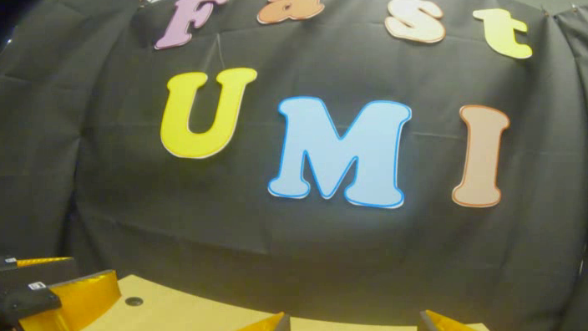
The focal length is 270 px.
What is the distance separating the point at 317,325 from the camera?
0.570 metres

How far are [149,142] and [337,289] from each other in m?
0.784

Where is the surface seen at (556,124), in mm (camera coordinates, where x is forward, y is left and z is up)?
(467, -710, 177)

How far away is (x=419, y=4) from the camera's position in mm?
673

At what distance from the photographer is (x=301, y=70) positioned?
728 mm

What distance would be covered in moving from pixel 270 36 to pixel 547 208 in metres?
1.009

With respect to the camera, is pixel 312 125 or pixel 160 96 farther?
pixel 160 96

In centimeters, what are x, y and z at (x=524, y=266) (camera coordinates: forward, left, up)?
(45.9, -59.8, -28.7)

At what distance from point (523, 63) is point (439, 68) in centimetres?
30.4

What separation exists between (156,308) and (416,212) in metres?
0.764

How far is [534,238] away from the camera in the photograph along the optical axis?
46.3 centimetres

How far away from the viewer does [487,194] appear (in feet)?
1.779

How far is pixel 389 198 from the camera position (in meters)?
0.617

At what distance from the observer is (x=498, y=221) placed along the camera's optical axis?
53.0 cm

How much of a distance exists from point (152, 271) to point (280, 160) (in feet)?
2.009

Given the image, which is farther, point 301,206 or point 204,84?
point 204,84

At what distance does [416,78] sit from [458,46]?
0.681ft

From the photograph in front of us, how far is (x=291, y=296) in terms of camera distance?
0.636 m

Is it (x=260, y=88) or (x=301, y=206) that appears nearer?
(x=301, y=206)

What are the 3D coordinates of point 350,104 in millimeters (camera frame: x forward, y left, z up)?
(677, -141, 183)

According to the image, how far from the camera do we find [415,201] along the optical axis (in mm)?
599
